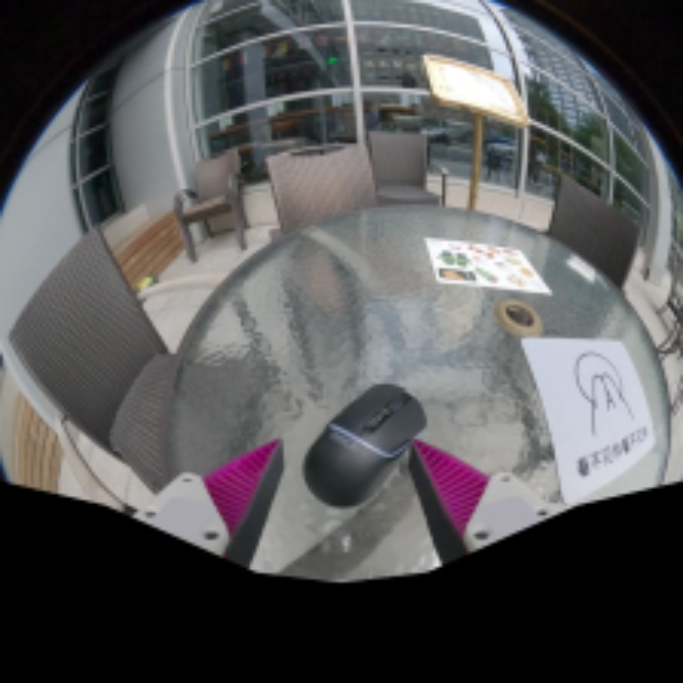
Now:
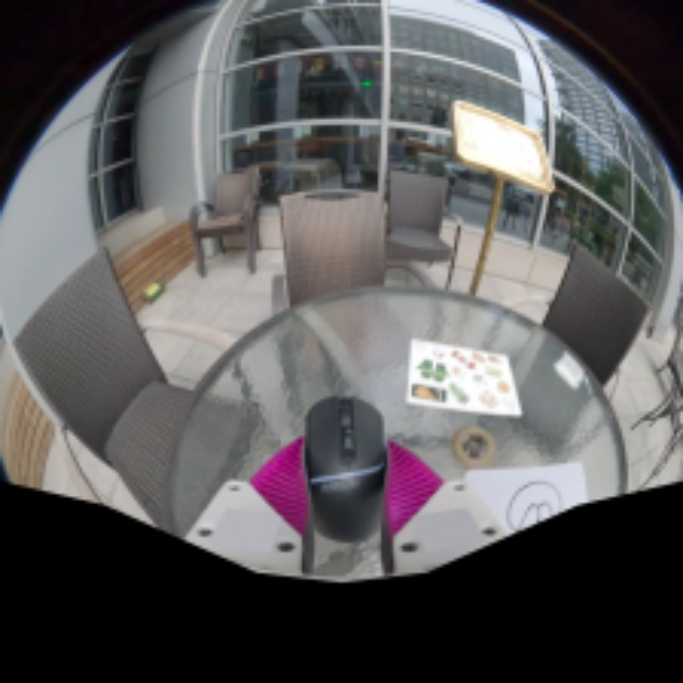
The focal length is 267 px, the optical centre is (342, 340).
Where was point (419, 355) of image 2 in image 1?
[436, 248]
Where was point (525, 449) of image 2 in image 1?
[567, 325]
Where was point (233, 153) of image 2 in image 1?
[208, 141]
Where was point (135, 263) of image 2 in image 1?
[125, 260]
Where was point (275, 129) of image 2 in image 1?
[248, 110]
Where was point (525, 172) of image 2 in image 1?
[500, 107]
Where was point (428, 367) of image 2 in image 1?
[448, 256]
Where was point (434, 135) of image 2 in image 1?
[407, 97]
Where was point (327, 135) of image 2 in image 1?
[300, 109]
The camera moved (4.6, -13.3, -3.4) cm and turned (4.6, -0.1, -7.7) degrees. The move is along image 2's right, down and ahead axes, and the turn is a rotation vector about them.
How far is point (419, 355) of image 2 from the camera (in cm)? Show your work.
Match in image 1: (436, 248)
Lens distortion: too large to triangulate
Estimated depth ≈ 48.7 cm
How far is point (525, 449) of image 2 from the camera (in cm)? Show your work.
Match in image 1: (567, 325)
Lens distortion: too large to triangulate
Estimated depth ≈ 32.4 cm
